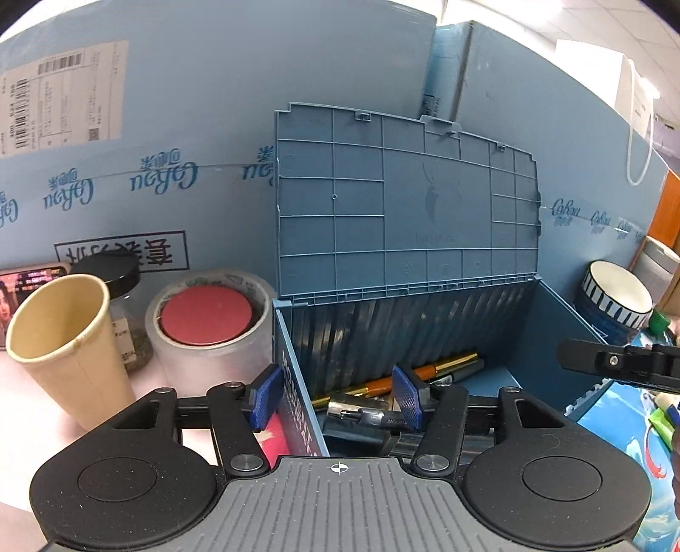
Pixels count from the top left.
What is the direct line distance between pixel (x=282, y=150) and pixel (x=113, y=346)?
(A) 0.146 metres (B) 0.076 metres (C) 0.278 metres
(A) 0.146 metres
I'd like the distance from the camera to pixel (x=126, y=330).
(A) 0.188 metres (B) 0.290 metres
(A) 0.188 metres
Judging from the image, how far is pixel (x=318, y=35) from pixel (x=126, y=330)?
(A) 0.394 metres (B) 0.642 metres (C) 0.149 metres (D) 0.242 metres
(D) 0.242 metres
What's the depth of pixel (x=118, y=202) in this frame?
(A) 0.408 metres (B) 0.188 metres
(B) 0.188 metres
Pixel (x=219, y=206) further away than pixel (x=113, y=346)?
(A) Yes (B) No
(A) Yes
